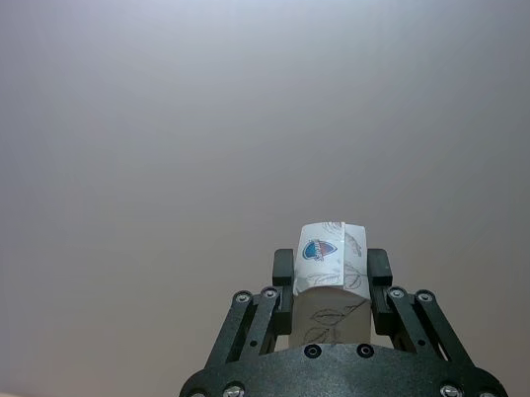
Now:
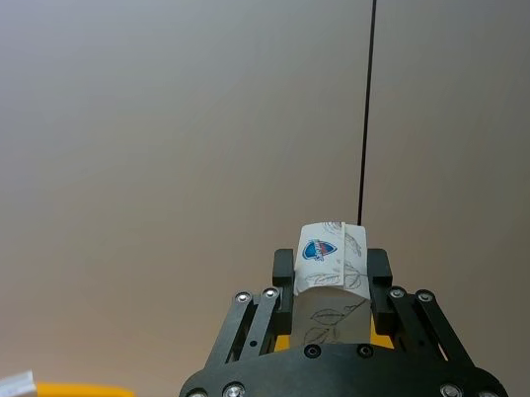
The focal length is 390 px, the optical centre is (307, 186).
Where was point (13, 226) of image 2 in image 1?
[194, 336]
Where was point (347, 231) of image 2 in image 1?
moved
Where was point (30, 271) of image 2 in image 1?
hidden
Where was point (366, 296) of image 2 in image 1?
moved
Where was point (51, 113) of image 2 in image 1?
[241, 235]
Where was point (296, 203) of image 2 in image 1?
[475, 351]
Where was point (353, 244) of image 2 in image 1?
moved
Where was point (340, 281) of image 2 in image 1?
moved
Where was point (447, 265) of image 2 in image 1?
out of view
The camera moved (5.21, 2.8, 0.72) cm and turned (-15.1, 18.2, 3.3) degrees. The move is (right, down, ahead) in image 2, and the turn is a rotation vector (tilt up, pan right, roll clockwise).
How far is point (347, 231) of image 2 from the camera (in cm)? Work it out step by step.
Same point in image 1: it moved, so can't triangulate
Depth by eye ≈ 18.2 cm
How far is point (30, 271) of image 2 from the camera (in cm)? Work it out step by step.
Same point in image 1: hidden, so can't triangulate
Depth by eye ≈ 43.0 cm
